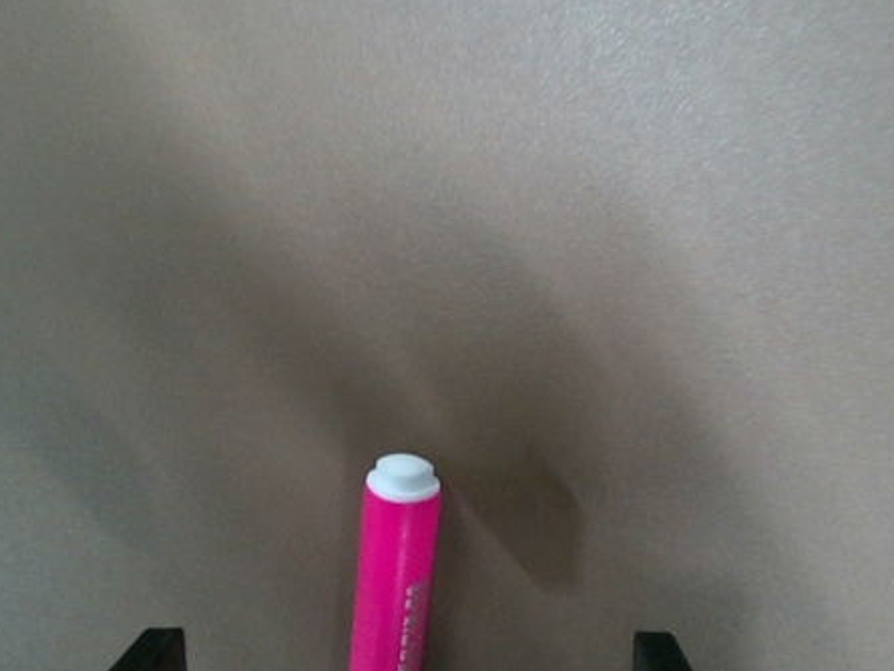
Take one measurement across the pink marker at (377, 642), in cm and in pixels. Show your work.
Actual size: about 1.5 cm
Endpoints: (352, 640), (424, 646)
Size in the image = sqrt((424 - 352)^2 + (646 - 640)^2) = 72 px
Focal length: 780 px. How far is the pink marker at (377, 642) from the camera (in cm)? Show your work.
Depth = focal length * actual size / size in the image = 780 * 1.5 / 72 = 16.2 cm
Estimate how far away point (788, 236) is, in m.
0.145
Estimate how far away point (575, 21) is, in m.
0.142
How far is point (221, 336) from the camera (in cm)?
16.4
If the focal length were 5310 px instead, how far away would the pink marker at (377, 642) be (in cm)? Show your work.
Depth = focal length * actual size / size in the image = 5310 * 1.5 / 72 = 110.6 cm
